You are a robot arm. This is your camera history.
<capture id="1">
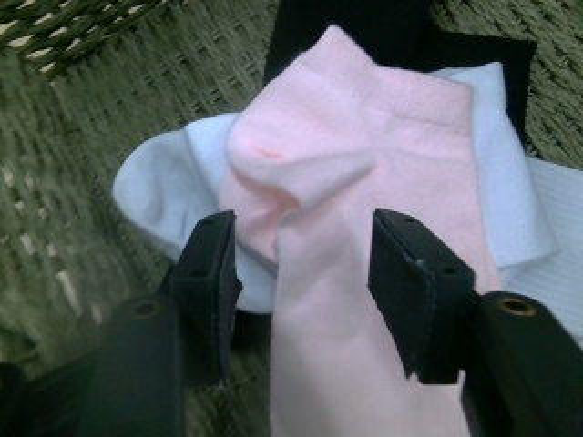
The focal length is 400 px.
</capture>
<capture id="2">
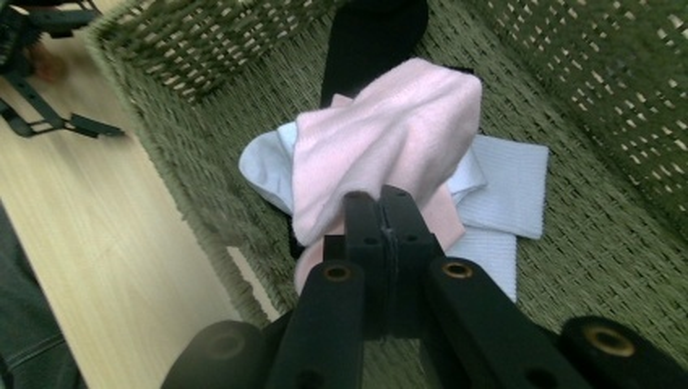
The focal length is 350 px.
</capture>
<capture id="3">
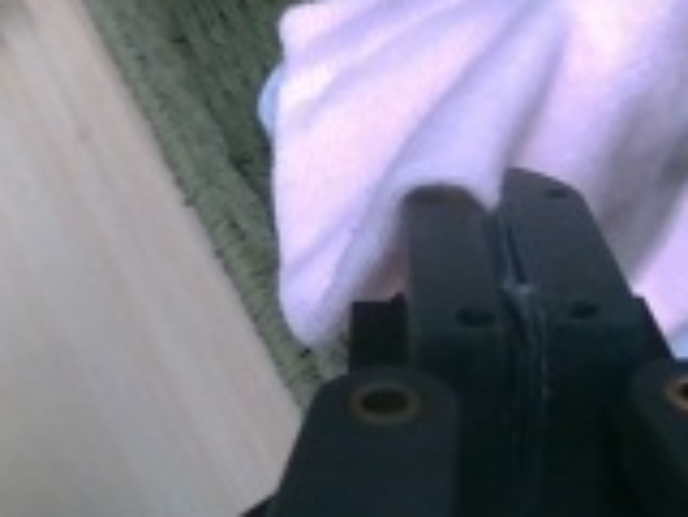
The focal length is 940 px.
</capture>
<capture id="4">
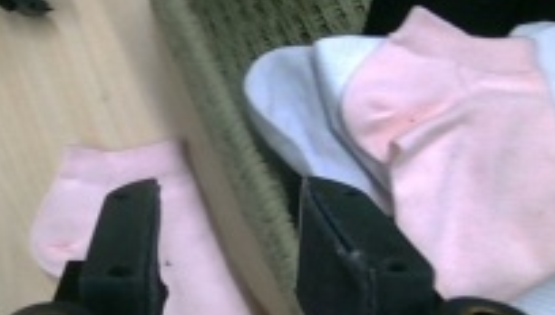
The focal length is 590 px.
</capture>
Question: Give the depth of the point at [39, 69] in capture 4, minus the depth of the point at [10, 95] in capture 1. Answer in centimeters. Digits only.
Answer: 18.1

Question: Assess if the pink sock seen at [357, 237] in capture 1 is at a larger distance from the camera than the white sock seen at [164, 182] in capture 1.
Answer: no

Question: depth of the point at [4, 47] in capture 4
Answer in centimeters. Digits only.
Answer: 33.8

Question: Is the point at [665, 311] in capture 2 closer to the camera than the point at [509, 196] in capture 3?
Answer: no

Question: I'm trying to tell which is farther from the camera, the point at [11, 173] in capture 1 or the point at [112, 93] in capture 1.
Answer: point at [112, 93] in capture 1

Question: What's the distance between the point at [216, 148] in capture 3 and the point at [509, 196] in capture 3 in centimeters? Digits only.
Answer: 21.1

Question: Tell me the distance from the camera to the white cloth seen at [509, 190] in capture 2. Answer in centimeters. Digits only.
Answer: 25.3

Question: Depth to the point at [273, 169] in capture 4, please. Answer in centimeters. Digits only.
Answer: 31.0

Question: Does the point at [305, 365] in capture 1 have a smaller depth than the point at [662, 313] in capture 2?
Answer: yes

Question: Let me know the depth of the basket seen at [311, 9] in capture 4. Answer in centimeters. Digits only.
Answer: 33.7

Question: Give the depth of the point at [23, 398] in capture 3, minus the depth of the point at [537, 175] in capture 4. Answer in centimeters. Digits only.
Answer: 8.5

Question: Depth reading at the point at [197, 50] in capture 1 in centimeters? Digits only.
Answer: 20.2

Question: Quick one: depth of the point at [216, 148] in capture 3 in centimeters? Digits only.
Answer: 31.0

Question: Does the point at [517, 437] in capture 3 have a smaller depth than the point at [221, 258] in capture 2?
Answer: yes

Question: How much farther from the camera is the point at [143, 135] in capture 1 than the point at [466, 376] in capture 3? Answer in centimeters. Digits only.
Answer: 11.7

